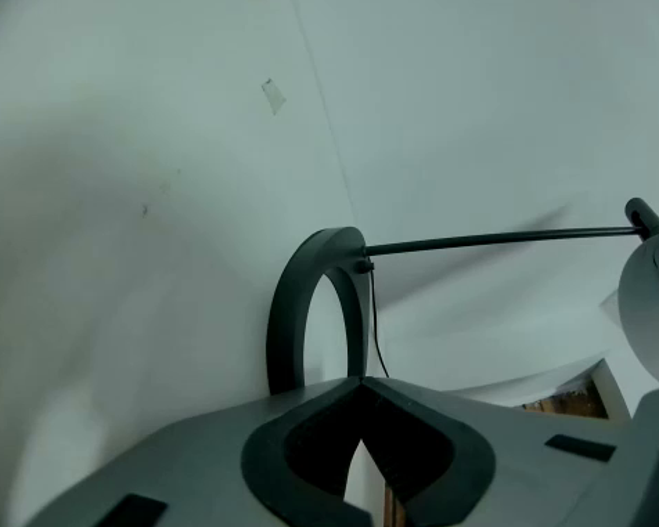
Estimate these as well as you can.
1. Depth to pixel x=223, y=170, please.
Roughly 8.5cm from the viewpoint.
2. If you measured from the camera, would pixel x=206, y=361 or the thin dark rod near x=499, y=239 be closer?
Pixel x=206, y=361 sits closer.
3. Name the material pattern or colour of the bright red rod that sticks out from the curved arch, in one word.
Black
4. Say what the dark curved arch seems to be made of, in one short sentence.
It seems to be made of dark plastic.
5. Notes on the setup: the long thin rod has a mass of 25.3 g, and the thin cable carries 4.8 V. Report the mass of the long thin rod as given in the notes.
25.3 g
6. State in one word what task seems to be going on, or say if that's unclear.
Unclear
